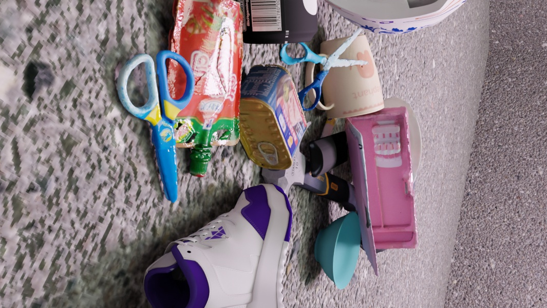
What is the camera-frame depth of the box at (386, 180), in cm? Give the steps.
Edges: (358, 116), (377, 273)
True size parallel to the image plane ≈ 23.3 cm
Size in the image = √((377 - 358)² + (273 - 116)²) = 158 px
Focal length ≈ 470 px
Distance from the camera = focal length · true size / size in the image = 470 · 23.3 / 158 = 69.3 cm
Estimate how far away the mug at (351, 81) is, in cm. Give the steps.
Edges: (334, 39), (350, 117)
True size parallel to the image plane ≈ 11.0 cm
Size in the image = √((350 - 334)² + (117 - 39)²) = 80 px
Distance from the camera = focal length · true size / size in the image = 470 · 11.0 / 80 = 64.6 cm
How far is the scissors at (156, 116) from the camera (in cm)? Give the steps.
Edges: (184, 58), (164, 193)
True size parallel to the image plane ≈ 10.9 cm
Size in the image = √((184 - 164)² + (193 - 58)²) = 136 px
Distance from the camera = focal length · true size / size in the image = 470 · 10.9 / 136 = 37.7 cm
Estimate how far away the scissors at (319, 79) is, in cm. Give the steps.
Edges: (280, 49), (362, 31)
True size parallel to the image plane ≈ 10.5 cm
Size in the image = √((362 - 280)² + (49 - 31)²) = 84 px
Distance from the camera = focal length · true size / size in the image = 470 · 10.5 / 84 = 58.8 cm
